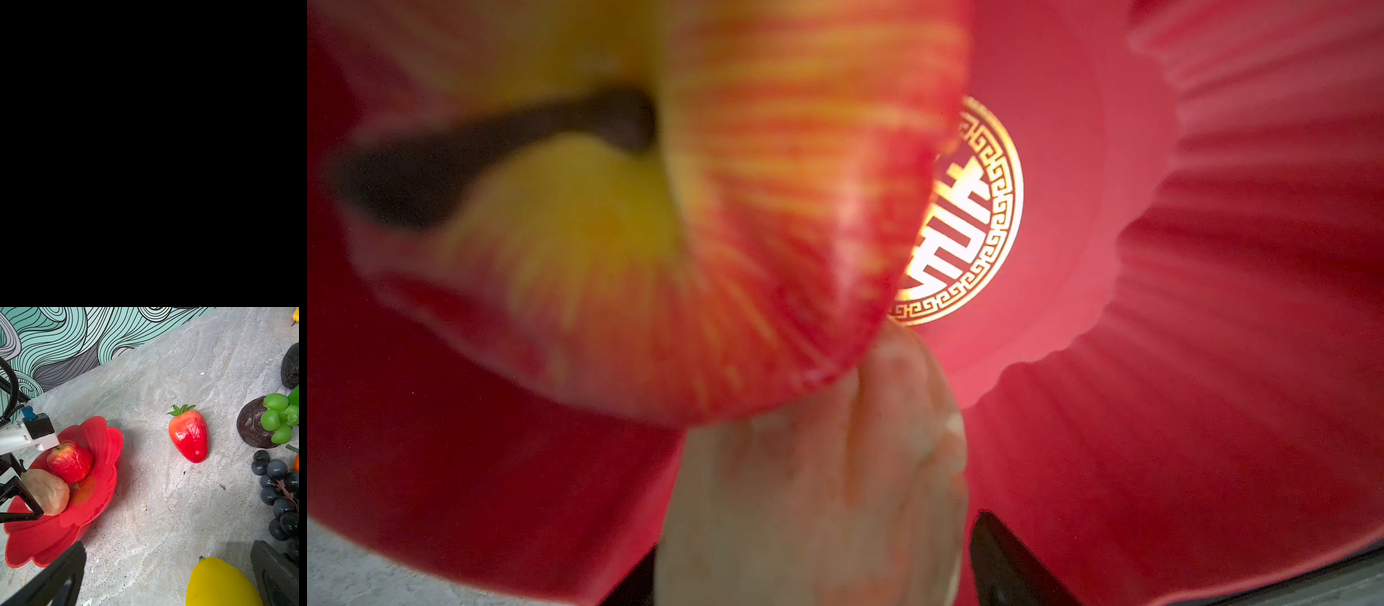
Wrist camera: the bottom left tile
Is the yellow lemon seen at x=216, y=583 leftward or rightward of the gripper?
right
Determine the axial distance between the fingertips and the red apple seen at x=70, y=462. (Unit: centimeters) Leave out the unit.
20.1
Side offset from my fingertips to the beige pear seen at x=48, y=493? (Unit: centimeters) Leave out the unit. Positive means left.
19.9
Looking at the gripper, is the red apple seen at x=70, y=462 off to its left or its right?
left
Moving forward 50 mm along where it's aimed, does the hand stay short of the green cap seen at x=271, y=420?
yep
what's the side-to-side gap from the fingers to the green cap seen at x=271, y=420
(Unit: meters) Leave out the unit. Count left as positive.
-0.109
